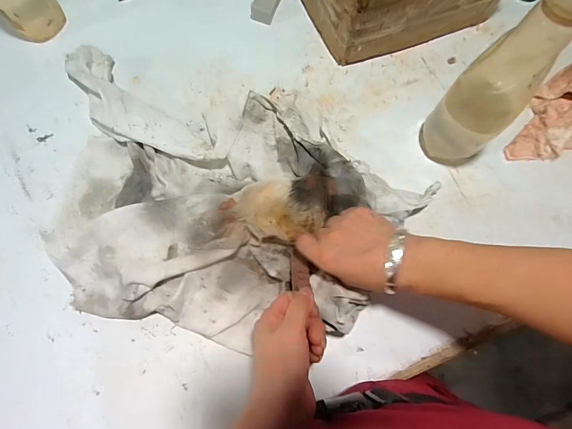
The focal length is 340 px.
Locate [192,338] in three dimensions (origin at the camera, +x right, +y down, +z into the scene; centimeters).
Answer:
(-10.6, 14.0, 38.6)

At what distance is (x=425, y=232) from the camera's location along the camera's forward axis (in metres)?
0.444

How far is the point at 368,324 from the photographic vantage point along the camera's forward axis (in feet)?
1.313

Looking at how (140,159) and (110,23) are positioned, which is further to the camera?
(110,23)

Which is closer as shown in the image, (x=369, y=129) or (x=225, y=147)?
(x=225, y=147)

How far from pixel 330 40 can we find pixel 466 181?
0.887ft

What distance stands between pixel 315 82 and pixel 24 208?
0.421m

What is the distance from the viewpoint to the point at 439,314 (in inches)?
20.23

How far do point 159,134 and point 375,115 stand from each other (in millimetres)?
294

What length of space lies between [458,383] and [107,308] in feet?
3.918

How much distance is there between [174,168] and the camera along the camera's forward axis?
0.437 m

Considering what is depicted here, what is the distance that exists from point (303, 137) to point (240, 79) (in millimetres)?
142

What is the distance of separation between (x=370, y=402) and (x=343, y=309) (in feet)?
0.278

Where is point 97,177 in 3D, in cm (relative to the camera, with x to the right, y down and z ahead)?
(-24.4, -4.8, 43.1)

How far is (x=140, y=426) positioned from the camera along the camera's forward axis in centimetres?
36.6

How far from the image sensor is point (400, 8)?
42.8 centimetres

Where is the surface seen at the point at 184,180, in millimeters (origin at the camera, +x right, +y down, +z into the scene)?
(-126, -42, 423)

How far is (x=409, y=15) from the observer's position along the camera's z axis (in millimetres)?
447

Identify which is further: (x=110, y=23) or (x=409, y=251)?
(x=110, y=23)

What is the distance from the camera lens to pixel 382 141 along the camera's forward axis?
1.565ft

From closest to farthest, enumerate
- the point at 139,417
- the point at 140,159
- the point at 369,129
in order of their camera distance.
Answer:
the point at 139,417 → the point at 140,159 → the point at 369,129

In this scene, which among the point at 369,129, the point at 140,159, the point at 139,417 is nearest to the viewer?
the point at 139,417

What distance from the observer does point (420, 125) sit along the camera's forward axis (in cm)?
48.0
